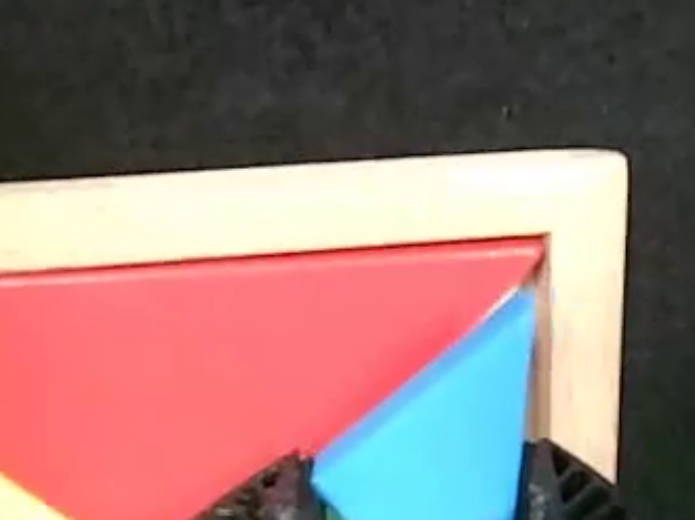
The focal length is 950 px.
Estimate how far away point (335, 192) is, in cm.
12.7
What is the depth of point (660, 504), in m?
0.15
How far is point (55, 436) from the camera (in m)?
0.13
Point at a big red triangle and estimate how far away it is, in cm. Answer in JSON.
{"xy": [129, 392], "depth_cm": 13.2}
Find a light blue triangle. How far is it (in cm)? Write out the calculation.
Position in the image: (420, 476)
Endpoints: (323, 450), (519, 472)
Span in pixels = √((519 − 323)² + (472 − 450)²) = 197 px
Physical span ≈ 2.7 cm
Distance = focal length × physical span ÷ span in pixels = 950 × 2.7 ÷ 197 = 13.0 cm
